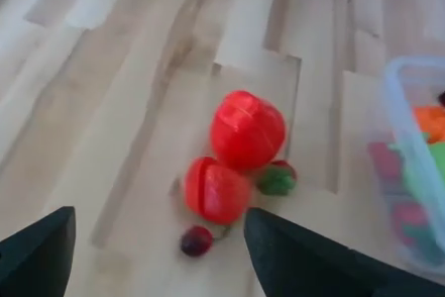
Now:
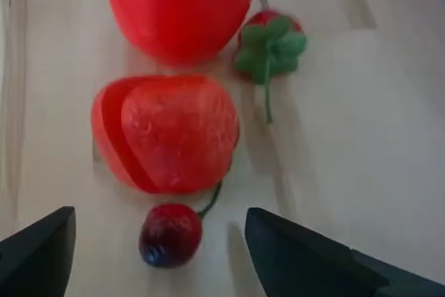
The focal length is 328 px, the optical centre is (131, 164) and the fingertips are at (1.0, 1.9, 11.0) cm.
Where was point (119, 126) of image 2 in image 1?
[203, 178]
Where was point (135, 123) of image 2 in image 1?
[211, 180]
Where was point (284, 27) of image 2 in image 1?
[288, 173]
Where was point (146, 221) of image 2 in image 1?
[185, 231]
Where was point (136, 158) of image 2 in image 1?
[204, 195]
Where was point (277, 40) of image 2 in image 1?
[282, 177]
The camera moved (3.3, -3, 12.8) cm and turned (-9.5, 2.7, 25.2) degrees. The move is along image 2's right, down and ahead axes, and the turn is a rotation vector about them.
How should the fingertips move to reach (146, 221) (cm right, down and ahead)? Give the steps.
In image 1: (185, 231)
Lens distortion: small
Corrected for the turn = (185, 231) rotated by (9.5, -2.7, -25.2) degrees = (180, 152)
Parallax in y = 152 - 221 = -69 px
Pixels from centre = 152 - 164 = -12 px
Depth = (focal length · move down - pixels from centre · move ahead) / parallax = (328 · (-3) - (-12) · 12.8) / (-69) = (-984 - (-153.6)) / (-69) = -830.4 / (-69) = 12.0 cm
Right of the camera = (x - centre x) · depth / focal length = (146 - 131) · 12.0 / 328 = 0.5 cm
Down from the camera = (y - centre y) · depth / focal length = (221 - 164) · 12.0 / 328 = 2.1 cm
Offset = (right, down, depth) - fingertips = (0.5, 2.1, 12.0) - (1.0, 1.9, 11.0) = (-0.5, 0.2, 1.0) cm
Is that point where the fingertips would close? maybe
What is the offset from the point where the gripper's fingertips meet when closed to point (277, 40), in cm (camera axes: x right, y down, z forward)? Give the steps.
In image 1: (282, 177)
Lens distortion: small
Corrected for the turn = (282, 177) rotated by (9.5, -2.7, -25.2) degrees = (247, 62)
Parallax in x = 247 - 277 = -30 px
Pixels from centre = 247 - 131 = 116 px
Depth = (focal length · move right - pixels from centre · move ahead) / parallax = (328 · 3.3 - 116 · 12.8) / (-30) = (1082.4 - 1484.8) / (-30) = -402.4 / (-30) = 13.4 cm
Right of the camera = (x - centre x) · depth / focal length = (277 - 131) · 13.4 / 328 = 6.0 cm
Down from the camera = (y - centre y) · depth / focal length = (40 - 164) · 13.4 / 328 = -5.1 cm
Offset = (right, down, depth) - fingertips = (6.0, -5.1, 13.4) - (1.0, 1.9, 11.0) = (5.0, -7.0, 2.4) cm
Is that point where the fingertips would close? no
